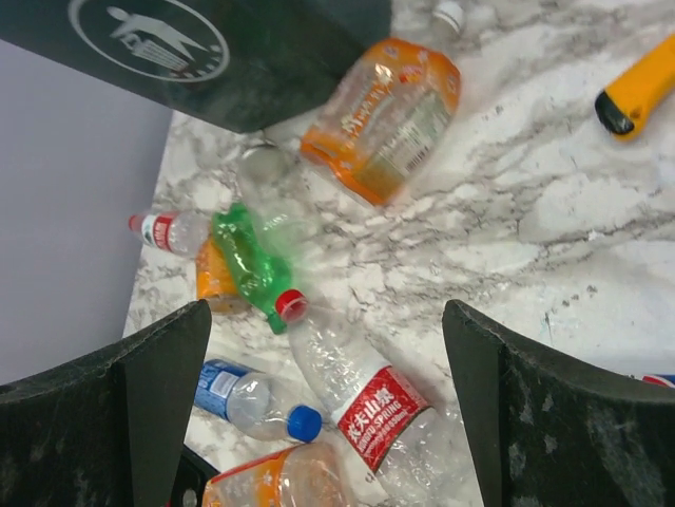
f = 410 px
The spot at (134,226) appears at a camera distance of 27.2 inches.
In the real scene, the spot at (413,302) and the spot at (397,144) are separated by 5.4 inches, point to point.
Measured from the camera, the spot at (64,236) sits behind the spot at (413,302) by 13.4 inches.
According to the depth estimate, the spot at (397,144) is 13.8 inches from the camera.
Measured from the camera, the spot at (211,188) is 25.2 inches away.
